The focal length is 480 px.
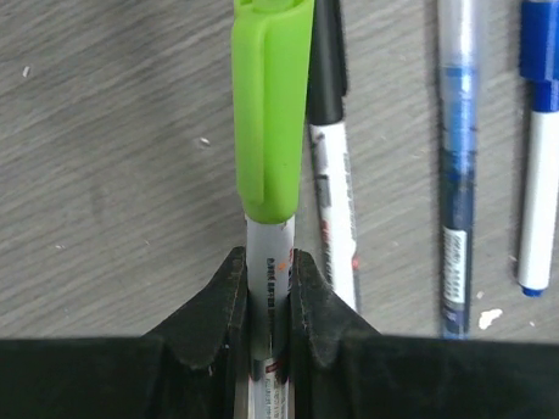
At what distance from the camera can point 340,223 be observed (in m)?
0.15

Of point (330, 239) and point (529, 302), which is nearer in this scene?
point (330, 239)

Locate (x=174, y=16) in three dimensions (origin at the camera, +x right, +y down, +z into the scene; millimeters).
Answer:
(-29, -54, 133)

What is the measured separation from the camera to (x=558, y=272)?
7.26 inches

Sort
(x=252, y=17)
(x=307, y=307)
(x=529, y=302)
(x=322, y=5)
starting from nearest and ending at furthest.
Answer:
(x=252, y=17) < (x=307, y=307) < (x=322, y=5) < (x=529, y=302)

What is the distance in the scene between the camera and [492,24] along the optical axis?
143 millimetres

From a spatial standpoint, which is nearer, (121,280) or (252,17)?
(252,17)

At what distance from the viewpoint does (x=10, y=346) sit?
3.5 centimetres

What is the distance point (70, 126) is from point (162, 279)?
2.35 inches

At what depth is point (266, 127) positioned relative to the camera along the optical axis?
76 millimetres

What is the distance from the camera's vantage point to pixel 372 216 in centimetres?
16.5

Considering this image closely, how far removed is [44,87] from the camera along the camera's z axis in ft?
0.45

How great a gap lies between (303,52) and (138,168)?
92 mm

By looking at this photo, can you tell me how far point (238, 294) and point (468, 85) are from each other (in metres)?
0.09

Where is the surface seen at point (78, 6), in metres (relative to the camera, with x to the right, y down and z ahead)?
(-0.055, -0.056, 0.129)

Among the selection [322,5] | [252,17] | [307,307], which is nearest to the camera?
[252,17]

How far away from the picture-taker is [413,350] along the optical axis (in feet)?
0.12

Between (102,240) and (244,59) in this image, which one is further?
(102,240)

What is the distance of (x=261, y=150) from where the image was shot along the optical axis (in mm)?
79

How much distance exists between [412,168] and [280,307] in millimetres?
77

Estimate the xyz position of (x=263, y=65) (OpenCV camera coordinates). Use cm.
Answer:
(-0.2, -2.1, 6.9)

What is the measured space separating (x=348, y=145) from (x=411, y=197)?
3.0 centimetres

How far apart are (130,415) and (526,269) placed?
0.556ft
